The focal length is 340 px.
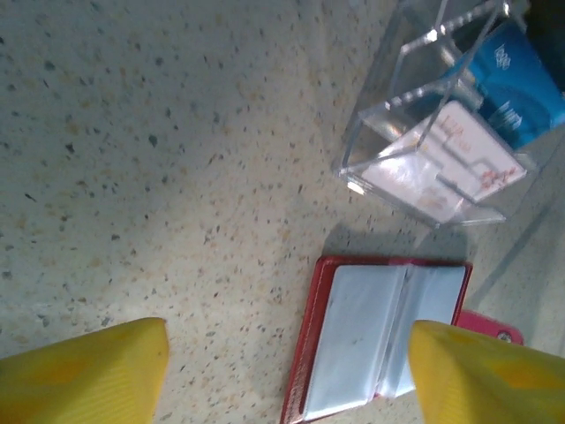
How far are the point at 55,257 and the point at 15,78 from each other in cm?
6.0

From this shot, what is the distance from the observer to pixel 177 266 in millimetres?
147

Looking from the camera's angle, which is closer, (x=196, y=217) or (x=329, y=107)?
(x=196, y=217)

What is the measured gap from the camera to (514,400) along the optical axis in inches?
2.14

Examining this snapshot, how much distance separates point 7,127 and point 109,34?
45 millimetres

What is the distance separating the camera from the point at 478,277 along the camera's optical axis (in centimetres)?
28.8

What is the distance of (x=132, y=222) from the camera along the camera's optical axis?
134 mm

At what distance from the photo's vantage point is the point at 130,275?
5.41 inches

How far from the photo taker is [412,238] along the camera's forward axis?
0.751 feet

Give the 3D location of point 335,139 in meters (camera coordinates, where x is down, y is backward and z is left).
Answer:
(-0.037, -0.176, -0.027)

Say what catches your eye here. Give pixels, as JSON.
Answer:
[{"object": "clear tray", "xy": [375, 141]}]

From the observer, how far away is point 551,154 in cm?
30.9

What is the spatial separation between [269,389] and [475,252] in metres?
0.196

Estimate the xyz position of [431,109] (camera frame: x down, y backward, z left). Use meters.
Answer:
(-0.047, -0.157, -0.068)

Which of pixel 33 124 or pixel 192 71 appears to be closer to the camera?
pixel 33 124

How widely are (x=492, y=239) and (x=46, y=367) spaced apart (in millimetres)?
312

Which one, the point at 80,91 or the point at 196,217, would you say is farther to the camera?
the point at 196,217

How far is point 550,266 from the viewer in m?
0.366
